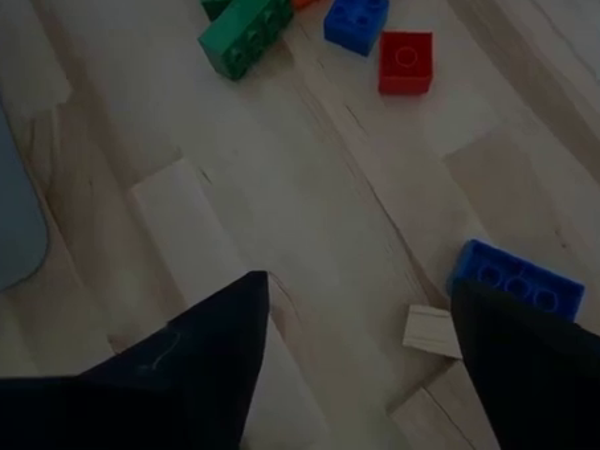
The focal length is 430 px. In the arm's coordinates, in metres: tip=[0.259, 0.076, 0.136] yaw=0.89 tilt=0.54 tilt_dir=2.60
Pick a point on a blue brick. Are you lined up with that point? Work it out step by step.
Blue brick: pixel (354, 21)
Spot straight below the gripper: (363, 288)
Gap right in the picture ≈ -0.004 m
Gap up in the picture ≈ 0.164 m
Picture right, in the arm's axes = (cos(yaw), sin(yaw)) = (cos(0.89), sin(0.89)) = (0.629, 0.777)
Picture up, in the arm's axes = (-sin(yaw), cos(yaw)) = (-0.777, 0.629)
Move = gap right * picture right + gap up * picture up = -0.004 * (0.629, 0.777) + 0.164 * (-0.777, 0.629) = (-0.130, 0.100) m
Goal = tip + move = (0.259, 0.076) + (-0.130, 0.100) = (0.129, 0.176) m
Length of the move = sqrt((-0.130)^2 + 0.100^2) = 0.164 m
Lined up (within 0.02 m)? 0.164 >= 0.02, so no
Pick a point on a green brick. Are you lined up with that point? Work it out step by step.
Green brick: pixel (239, 35)
Spot straight below the gripper: (363, 288)
Gap right in the picture ≈ -0.073 m
Gap up in the picture ≈ 0.149 m
Picture right, in the arm's axes = (cos(yaw), sin(yaw)) = (cos(0.89), sin(0.89)) = (0.629, 0.777)
Picture up, in the arm's axes = (-sin(yaw), cos(yaw)) = (-0.777, 0.629)
Move = gap right * picture right + gap up * picture up = -0.073 * (0.629, 0.777) + 0.149 * (-0.777, 0.629) = (-0.162, 0.037) m
Goal = tip + move = (0.259, 0.076) + (-0.162, 0.037) = (0.097, 0.113) m
Length of the move = sqrt((-0.162)^2 + 0.037^2) = 0.166 m
Lined up (within 0.02 m)? 0.166 >= 0.02, so no
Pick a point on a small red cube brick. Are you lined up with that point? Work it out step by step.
Small red cube brick: pixel (404, 45)
Spot straight below the gripper: (363, 288)
Gap right in the picture ≈ 0.027 m
Gap up in the picture ≈ 0.148 m
Picture right, in the arm's axes = (cos(yaw), sin(yaw)) = (cos(0.89), sin(0.89)) = (0.629, 0.777)
Picture up, in the arm's axes = (-sin(yaw), cos(yaw)) = (-0.777, 0.629)
Move = gap right * picture right + gap up * picture up = 0.027 * (0.629, 0.777) + 0.148 * (-0.777, 0.629) = (-0.098, 0.114) m
Goal = tip + move = (0.259, 0.076) + (-0.098, 0.114) = (0.161, 0.190) m
Length of the move = sqrt((-0.098)^2 + 0.114^2) = 0.150 m
Lined up (within 0.02 m)? 0.150 >= 0.02, so no
